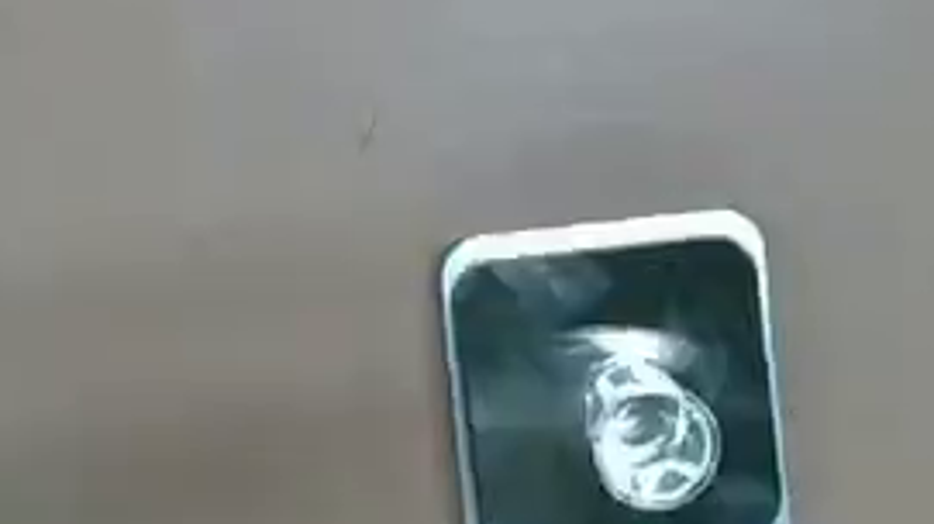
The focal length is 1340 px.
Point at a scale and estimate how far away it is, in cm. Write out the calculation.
Location: (611, 360)
Edges: (460, 459), (779, 428)
Size in the image = √((779 - 460)² + (459 - 428)²) = 321 px
Actual size ≈ 14.2 cm
Depth = focal length · actual size / size in the image = 1340 · 14.2 / 321 = 59.3 cm
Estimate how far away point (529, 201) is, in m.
0.618
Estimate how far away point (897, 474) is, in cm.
62.4
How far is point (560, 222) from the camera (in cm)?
61.8
